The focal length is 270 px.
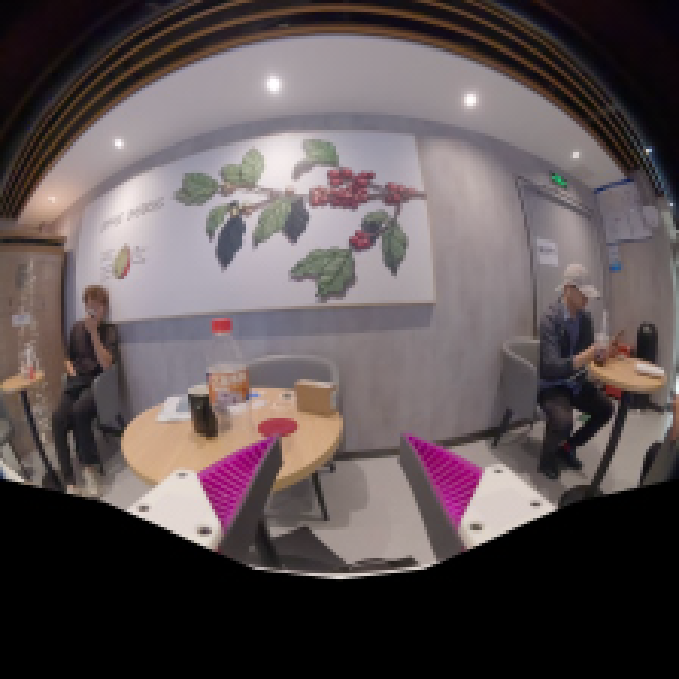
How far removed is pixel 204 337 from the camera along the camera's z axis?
5.125 feet

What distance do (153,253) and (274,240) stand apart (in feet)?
3.010

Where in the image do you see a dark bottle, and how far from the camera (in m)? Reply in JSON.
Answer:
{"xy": [204, 413], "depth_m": 0.477}

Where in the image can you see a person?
(92, 359)

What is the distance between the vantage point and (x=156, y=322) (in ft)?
5.026

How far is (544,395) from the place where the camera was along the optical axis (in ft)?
3.854

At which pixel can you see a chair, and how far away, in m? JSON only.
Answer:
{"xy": [301, 371], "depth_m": 1.458}

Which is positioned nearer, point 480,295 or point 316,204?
point 316,204

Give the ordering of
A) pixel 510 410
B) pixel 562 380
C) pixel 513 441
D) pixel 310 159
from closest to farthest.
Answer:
pixel 562 380 < pixel 310 159 < pixel 510 410 < pixel 513 441

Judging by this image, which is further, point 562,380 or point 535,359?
point 535,359

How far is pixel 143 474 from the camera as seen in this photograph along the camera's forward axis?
30.5 cm

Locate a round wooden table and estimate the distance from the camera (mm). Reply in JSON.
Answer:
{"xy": [183, 450], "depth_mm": 417}

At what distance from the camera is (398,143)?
1.392 m

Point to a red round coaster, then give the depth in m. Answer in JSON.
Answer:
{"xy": [280, 428], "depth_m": 0.524}

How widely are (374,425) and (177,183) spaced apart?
7.239 feet

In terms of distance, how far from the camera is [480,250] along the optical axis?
1560 millimetres

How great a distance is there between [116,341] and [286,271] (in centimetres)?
150.7

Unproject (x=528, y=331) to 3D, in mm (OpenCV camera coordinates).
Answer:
(1469, -50, 1674)

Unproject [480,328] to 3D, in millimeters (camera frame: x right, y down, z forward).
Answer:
(964, -65, 1640)

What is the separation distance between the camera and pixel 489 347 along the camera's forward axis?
1665 millimetres

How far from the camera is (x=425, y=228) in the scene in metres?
1.491

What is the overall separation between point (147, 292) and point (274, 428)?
1619mm
